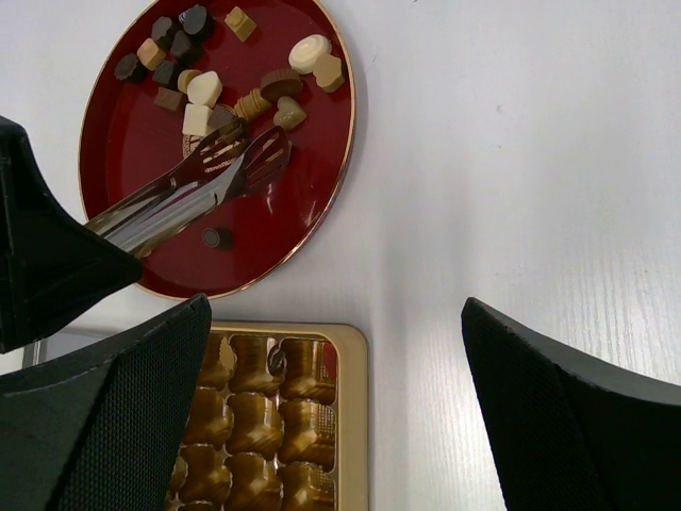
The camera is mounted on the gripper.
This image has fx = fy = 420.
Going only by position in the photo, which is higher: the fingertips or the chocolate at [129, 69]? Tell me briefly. The chocolate at [129, 69] is higher in the photo.
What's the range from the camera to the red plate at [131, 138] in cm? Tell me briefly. The depth is 43.3 cm.
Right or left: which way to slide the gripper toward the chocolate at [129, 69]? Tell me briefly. Easy: left.
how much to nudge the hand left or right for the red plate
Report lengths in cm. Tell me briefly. Approximately 21.9 cm to the left.
